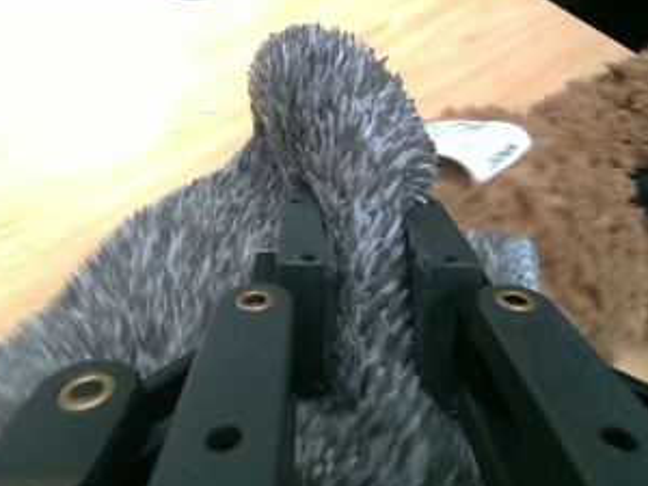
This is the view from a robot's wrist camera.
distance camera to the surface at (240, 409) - 5.5 cm
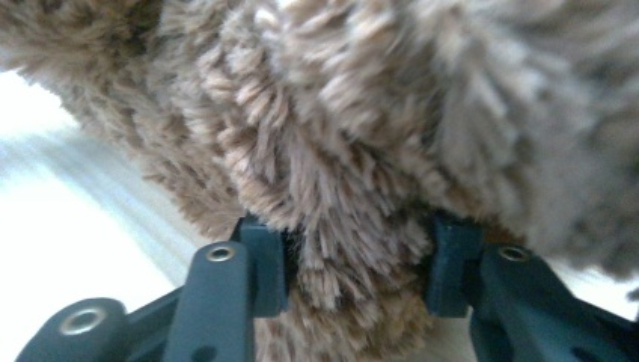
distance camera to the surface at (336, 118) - 6.2 cm
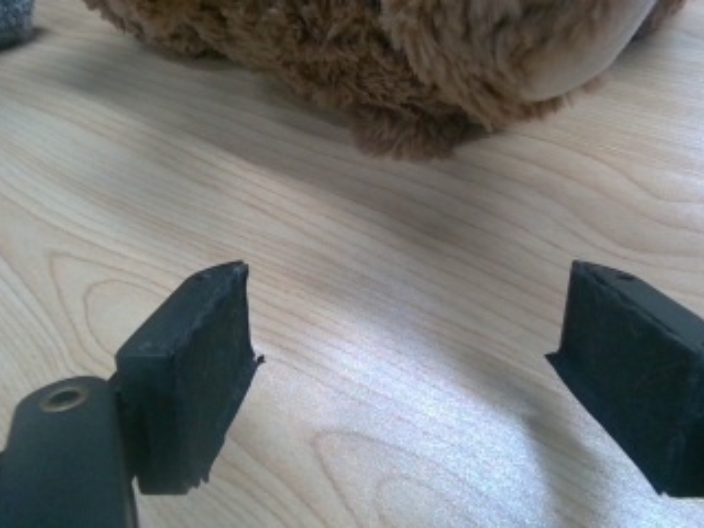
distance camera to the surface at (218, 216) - 17.9 cm
